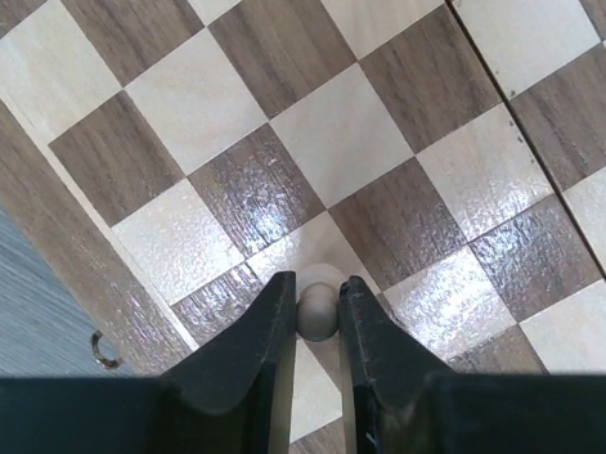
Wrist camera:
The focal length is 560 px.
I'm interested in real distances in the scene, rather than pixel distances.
- Euclidean distance the spot at column 589, row 72 to the spot at column 310, row 208: 8.6 centimetres.
- Euclidean distance the spot at column 396, row 66 to the spot at column 417, row 18: 1.3 centimetres.
- Euclidean distance the spot at column 324, row 452 to the spot at column 310, row 220: 8.1 centimetres.
